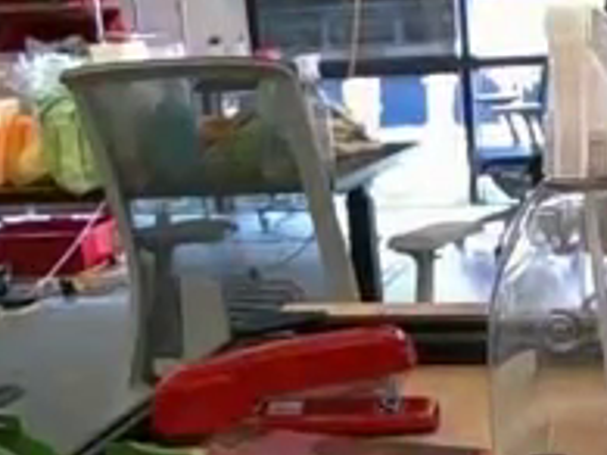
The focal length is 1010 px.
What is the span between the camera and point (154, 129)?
1.709 meters

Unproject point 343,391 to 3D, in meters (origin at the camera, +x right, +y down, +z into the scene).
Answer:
(0.027, 0.104, 0.649)

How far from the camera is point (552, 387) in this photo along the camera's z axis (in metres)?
0.325

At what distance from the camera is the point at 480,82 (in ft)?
12.925

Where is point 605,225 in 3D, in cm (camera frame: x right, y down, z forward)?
(9.5, -0.1, 31.2)

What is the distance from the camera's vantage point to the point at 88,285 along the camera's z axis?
4.217 metres

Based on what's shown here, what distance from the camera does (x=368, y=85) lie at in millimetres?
4104

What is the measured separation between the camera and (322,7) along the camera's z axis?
419.2cm

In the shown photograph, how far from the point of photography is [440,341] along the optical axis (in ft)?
2.445

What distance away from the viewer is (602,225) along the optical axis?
31.2 centimetres

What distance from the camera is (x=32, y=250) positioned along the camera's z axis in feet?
14.179
